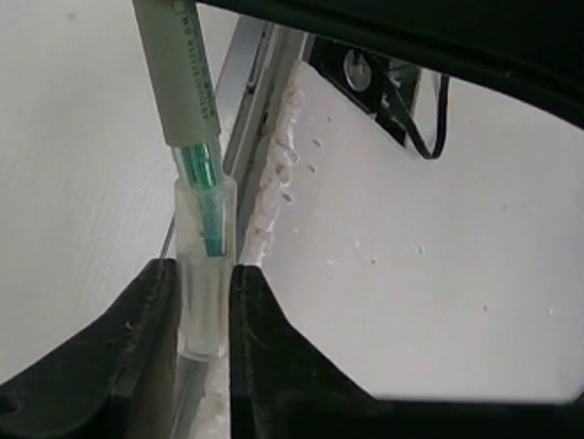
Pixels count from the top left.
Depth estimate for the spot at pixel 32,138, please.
299 mm
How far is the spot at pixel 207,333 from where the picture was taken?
148 mm
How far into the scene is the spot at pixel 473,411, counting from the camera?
35 mm
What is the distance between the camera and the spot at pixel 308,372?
88 mm
